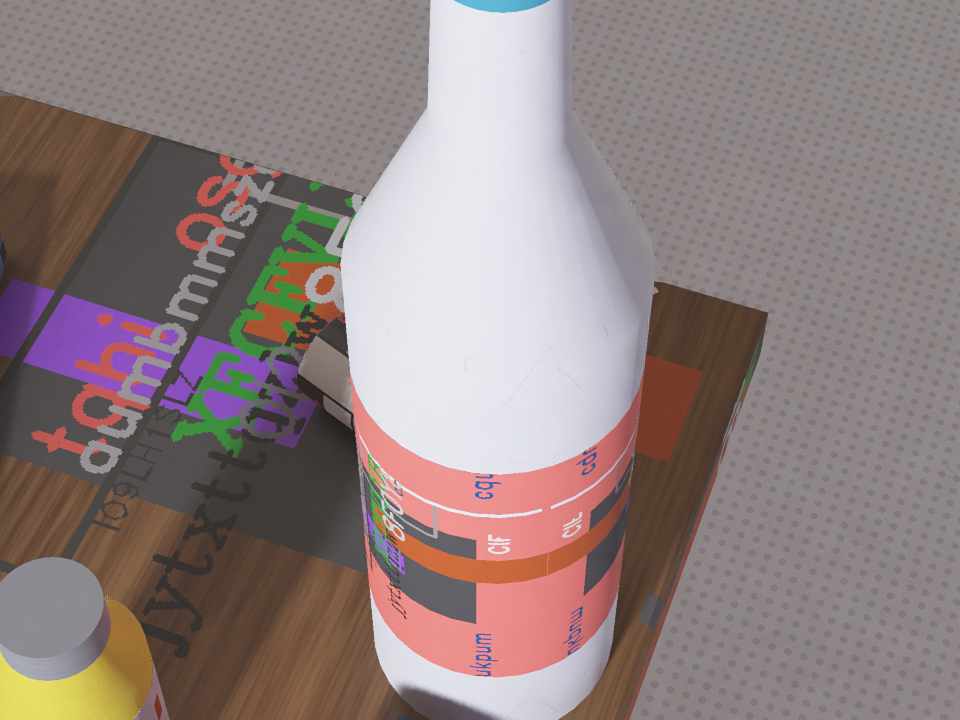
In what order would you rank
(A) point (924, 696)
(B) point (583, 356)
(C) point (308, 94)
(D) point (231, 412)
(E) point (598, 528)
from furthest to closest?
(C) point (308, 94)
(A) point (924, 696)
(D) point (231, 412)
(E) point (598, 528)
(B) point (583, 356)

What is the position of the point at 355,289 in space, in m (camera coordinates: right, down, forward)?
(-0.029, -0.017, 0.472)

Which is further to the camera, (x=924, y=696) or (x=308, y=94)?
(x=308, y=94)

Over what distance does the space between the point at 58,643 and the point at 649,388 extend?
24.7 cm

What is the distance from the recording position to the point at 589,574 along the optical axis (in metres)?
0.552

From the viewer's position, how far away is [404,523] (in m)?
0.526

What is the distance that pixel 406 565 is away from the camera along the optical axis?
0.545m

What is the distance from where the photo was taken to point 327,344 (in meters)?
0.659

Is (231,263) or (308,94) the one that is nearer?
(231,263)

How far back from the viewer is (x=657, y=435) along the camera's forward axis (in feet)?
2.221

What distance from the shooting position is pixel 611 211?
18.05 inches

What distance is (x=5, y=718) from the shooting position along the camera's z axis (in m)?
0.540

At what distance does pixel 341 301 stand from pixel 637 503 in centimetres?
13.1

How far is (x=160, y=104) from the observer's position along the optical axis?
62.35 inches

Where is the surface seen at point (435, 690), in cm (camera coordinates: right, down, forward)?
(-1.3, 9.9, 59.7)

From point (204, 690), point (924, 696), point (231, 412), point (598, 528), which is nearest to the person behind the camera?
point (598, 528)

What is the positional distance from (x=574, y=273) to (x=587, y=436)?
0.179 ft

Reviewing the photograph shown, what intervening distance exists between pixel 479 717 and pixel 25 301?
0.762 feet

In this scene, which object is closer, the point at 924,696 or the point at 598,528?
the point at 598,528

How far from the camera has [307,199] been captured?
2.419ft

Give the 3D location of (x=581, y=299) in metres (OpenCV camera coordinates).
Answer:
(0.023, -0.014, 0.456)

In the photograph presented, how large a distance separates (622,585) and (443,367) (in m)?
0.203

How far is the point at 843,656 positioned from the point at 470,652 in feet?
2.555
